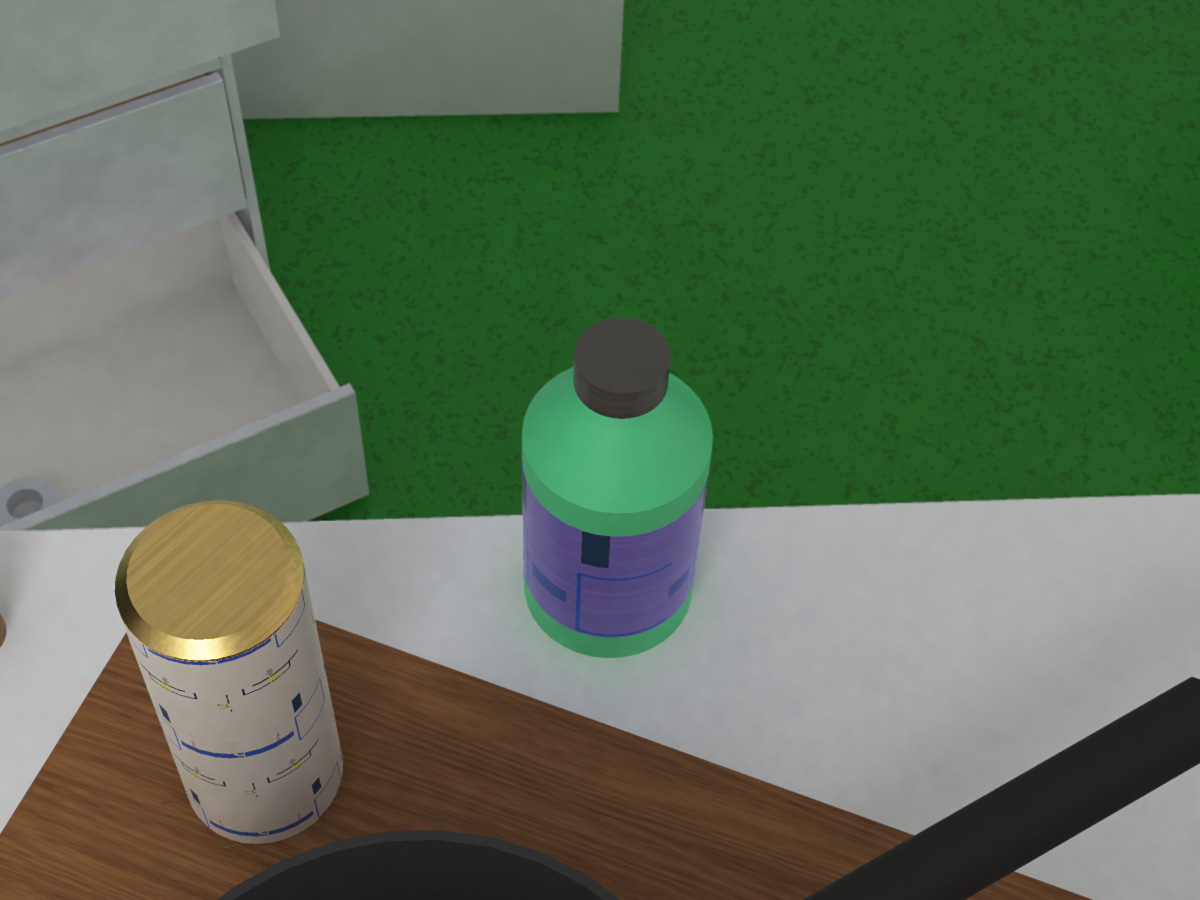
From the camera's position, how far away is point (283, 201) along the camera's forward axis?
1847 millimetres

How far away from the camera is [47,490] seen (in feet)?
5.23

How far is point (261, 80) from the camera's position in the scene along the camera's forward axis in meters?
1.87

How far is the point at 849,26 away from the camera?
2029mm

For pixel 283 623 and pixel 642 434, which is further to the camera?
pixel 642 434

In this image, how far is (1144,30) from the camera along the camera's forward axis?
2.04 metres

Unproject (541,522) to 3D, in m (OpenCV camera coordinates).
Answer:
(-0.019, 0.024, 0.593)

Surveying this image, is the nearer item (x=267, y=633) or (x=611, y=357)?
(x=267, y=633)

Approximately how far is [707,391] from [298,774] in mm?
1181

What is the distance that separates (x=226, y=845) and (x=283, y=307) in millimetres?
1038

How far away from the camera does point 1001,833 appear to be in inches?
19.21

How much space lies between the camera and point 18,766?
0.61 m

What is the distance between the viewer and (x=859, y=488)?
1.66 m

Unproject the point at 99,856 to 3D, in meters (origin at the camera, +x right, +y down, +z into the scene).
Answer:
(-0.166, 0.135, 0.594)

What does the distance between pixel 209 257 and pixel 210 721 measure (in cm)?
125.5

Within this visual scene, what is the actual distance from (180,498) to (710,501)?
1.566 feet

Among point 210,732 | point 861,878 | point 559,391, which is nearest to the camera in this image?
point 861,878

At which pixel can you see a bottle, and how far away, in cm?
[613,494], 56.5 cm
